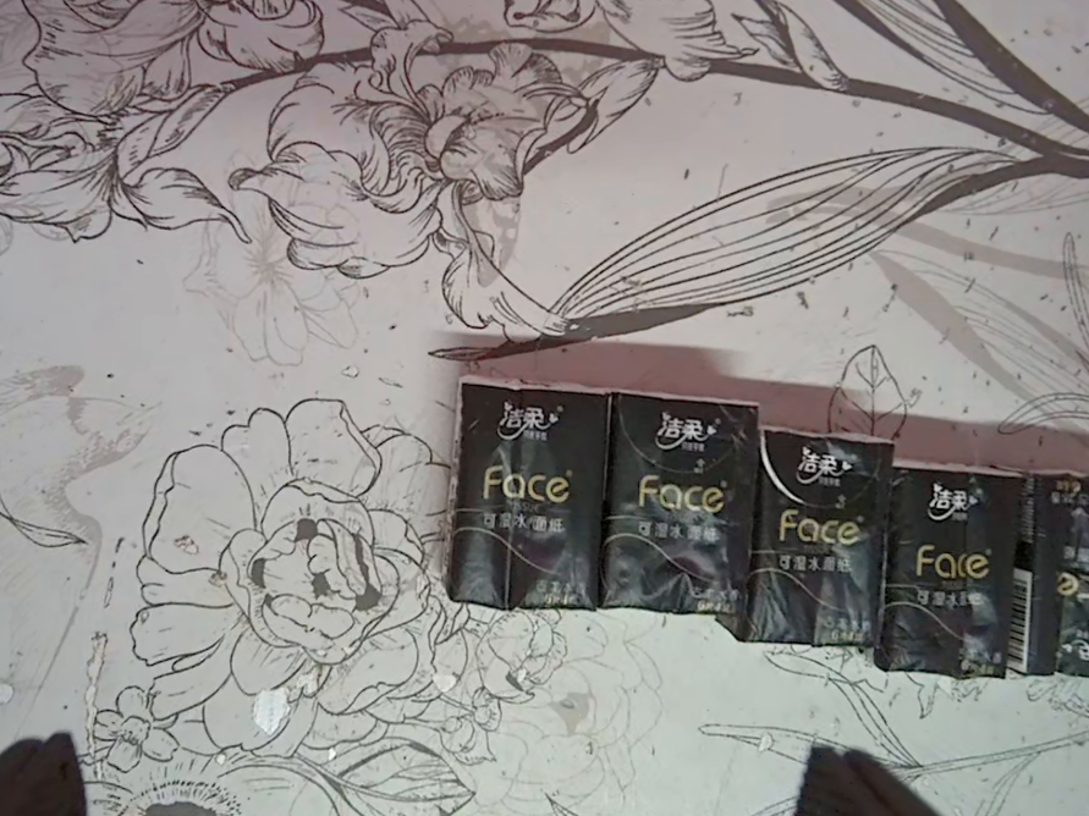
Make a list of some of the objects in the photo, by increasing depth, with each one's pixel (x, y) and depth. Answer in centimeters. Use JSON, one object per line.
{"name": "black tissue pack", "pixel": [529, 501], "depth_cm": 24.3}
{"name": "black tissue pack", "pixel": [681, 474], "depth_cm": 25.0}
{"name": "black tissue pack", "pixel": [818, 558], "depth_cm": 25.5}
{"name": "black tissue pack", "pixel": [953, 533], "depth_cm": 26.3}

